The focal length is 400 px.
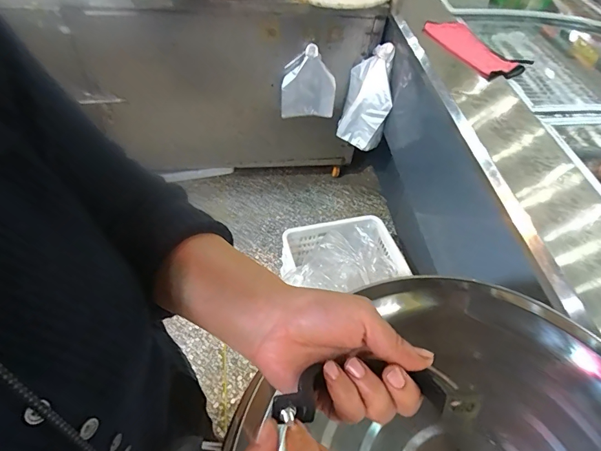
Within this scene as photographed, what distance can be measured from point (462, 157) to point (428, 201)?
235 mm

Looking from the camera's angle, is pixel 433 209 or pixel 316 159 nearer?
pixel 433 209

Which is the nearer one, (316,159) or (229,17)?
(229,17)

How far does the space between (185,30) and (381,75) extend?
704 mm

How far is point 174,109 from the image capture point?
1.574 m

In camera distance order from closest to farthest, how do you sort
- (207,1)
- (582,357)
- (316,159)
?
(582,357), (207,1), (316,159)

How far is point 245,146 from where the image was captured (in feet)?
5.347

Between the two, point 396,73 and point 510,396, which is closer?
point 510,396

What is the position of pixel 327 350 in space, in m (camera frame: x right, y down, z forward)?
(0.017, 0.079, 0.250)

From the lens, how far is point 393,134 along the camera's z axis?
4.937 feet

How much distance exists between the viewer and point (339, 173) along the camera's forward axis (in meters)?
1.963

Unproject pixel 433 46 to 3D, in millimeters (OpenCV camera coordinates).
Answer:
(406, -545, 1208)

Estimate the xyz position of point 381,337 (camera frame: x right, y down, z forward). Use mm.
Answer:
(49, 68, 241)

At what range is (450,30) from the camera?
122.8cm

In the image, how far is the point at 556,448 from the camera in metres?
0.384

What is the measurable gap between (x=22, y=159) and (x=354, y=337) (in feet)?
0.703

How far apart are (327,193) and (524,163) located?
3.708 ft

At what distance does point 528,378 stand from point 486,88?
0.808 m

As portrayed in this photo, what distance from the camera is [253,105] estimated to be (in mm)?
1533

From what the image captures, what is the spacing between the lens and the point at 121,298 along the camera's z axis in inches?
10.50

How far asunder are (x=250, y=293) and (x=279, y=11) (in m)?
1.289

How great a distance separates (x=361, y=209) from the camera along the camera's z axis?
6.110 ft

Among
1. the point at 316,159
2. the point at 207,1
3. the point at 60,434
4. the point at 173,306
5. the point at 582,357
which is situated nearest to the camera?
the point at 60,434
